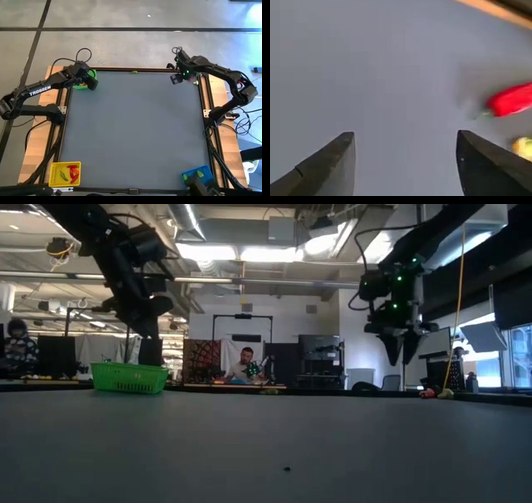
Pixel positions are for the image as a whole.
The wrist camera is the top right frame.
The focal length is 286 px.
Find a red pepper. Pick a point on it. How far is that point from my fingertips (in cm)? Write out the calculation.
Where the fingertips would meet: at (406, 146), depth ≈ 10.9 cm
Red pepper: at (522, 97), depth ≈ 18.4 cm
Forward = object depth − fingertip depth = 18.4 − 10.9 = 7.5 cm
Right of the fingertips ≈ 8.3 cm
Down from the fingertips ≈ -1.9 cm
Total distance = √(forward² + right² + down²) = √(7.5² + 8.3² + (-1.9)²) = 11.3 cm
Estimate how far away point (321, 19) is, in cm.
17.7
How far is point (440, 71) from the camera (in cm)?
18.7
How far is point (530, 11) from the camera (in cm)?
17.8
